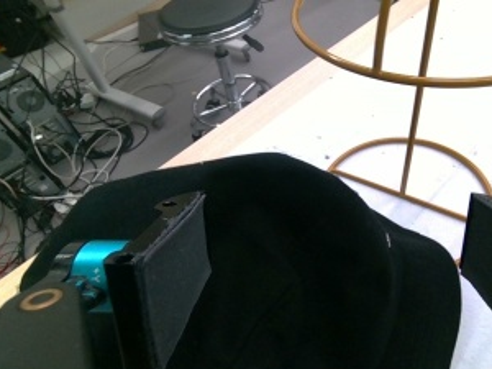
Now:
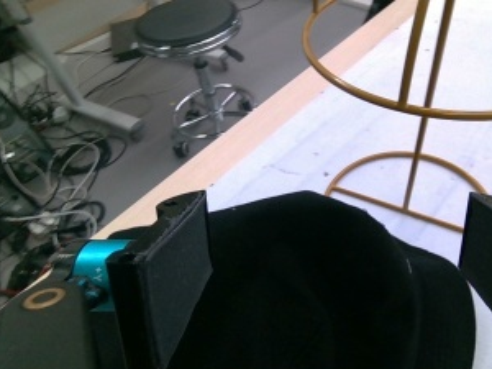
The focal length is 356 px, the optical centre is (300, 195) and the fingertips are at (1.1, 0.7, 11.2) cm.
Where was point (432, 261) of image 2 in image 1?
[419, 242]
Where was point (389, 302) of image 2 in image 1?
[361, 271]
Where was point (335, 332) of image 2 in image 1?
[304, 295]
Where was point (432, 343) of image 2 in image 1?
[410, 320]
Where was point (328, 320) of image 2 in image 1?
[298, 283]
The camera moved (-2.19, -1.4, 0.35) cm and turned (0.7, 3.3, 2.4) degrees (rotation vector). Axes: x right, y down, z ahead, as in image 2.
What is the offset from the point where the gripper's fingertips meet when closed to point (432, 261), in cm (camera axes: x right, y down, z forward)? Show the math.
In image 1: (419, 242)
Lens distortion: small
Without the rotation = (419, 242) rotated by (-0.7, -3.3, -2.4) degrees = (399, 241)
Parallax in x = 399 - 432 = -33 px
Pixels from centre = 399 - 300 = 99 px
Depth = (focal length × move right - pixels from centre × move ahead) / parallax = (356 × (-2.19) - 99 × 0.35) / (-33) = (-779.64 - 34.65) / (-33) = -814.29 / (-33) = 24.7 cm
Right of the camera = (x - centre x) × depth / focal length = (432 - 300) × 24.7 / 356 = 9.2 cm
Down from the camera = (y - centre y) × depth / focal length = (261 - 195) × 24.7 / 356 = 4.6 cm
Offset = (right, down, depth) - fingertips = (9.2, 4.6, 24.7) - (1.1, 0.7, 11.2) = (8.1, 3.9, 13.5) cm
Between the fingers? no
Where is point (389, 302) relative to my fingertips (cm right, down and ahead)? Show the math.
In image 1: (361, 271)
Lens distortion: small
Without the rotation = (361, 271) rotated by (-0.7, -3.3, -2.4) degrees = (343, 273)
Parallax in x = 343 - 389 = -46 px
Pixels from centre = 343 - 300 = 43 px
Depth = (focal length × move right - pixels from centre × move ahead) / parallax = (356 × (-2.19) - 43 × 0.35) / (-46) = (-779.64 - 15.05) / (-46) = -794.69 / (-46) = 17.3 cm
Right of the camera = (x - centre x) × depth / focal length = (389 - 300) × 17.3 / 356 = 4.3 cm
Down from the camera = (y - centre y) × depth / focal length = (302 - 195) × 17.3 / 356 = 5.2 cm
Offset = (right, down, depth) - fingertips = (4.3, 5.2, 17.3) - (1.1, 0.7, 11.2) = (3.2, 4.5, 6.1) cm
Between the fingers? no
